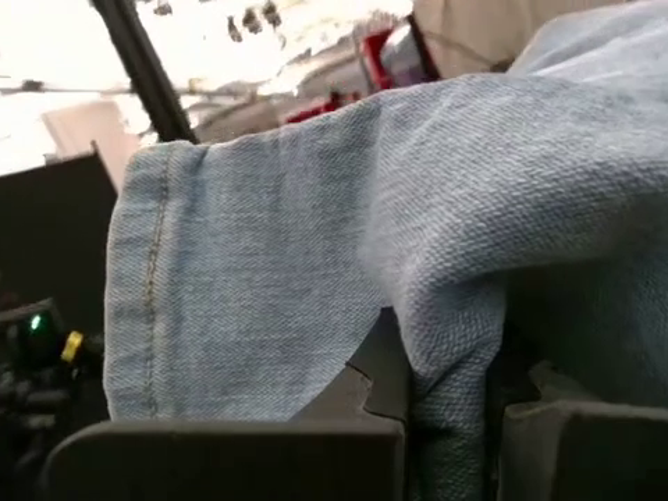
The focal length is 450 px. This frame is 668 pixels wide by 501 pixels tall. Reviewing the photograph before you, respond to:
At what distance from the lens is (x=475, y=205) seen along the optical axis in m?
0.076

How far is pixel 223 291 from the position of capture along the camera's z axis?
125 mm

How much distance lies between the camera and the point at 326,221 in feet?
0.388

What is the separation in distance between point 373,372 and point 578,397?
3.0 centimetres

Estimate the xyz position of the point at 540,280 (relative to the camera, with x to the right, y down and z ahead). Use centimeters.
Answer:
(4.4, 0.6, 9.2)

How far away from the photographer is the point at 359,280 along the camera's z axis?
0.113 metres

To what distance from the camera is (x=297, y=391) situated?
0.115 metres

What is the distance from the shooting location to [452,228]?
3.02 inches

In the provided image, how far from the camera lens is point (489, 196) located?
0.075 metres

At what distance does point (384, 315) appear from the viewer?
9.8cm

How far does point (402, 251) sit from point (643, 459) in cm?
5.7

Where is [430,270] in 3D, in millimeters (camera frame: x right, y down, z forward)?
(17, 3, 76)

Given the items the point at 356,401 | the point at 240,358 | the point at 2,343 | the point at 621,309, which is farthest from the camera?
the point at 2,343

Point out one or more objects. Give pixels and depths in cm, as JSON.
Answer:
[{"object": "denim", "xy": [458, 354], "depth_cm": 7.6}]

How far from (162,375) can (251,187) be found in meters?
0.055

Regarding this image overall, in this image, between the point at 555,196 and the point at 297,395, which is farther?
the point at 297,395

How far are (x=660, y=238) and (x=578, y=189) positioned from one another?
2.1 cm

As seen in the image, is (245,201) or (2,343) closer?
(245,201)
